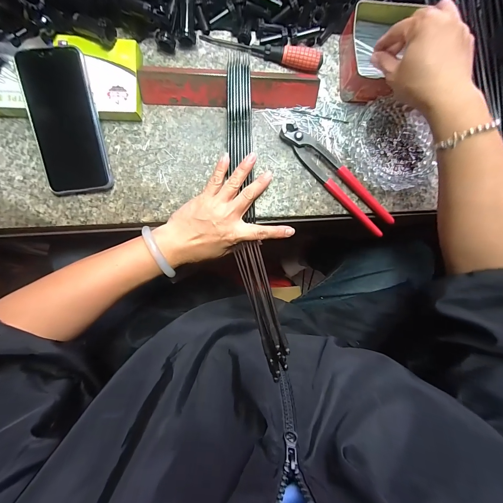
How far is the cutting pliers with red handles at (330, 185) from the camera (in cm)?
34.6
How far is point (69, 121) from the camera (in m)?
0.294
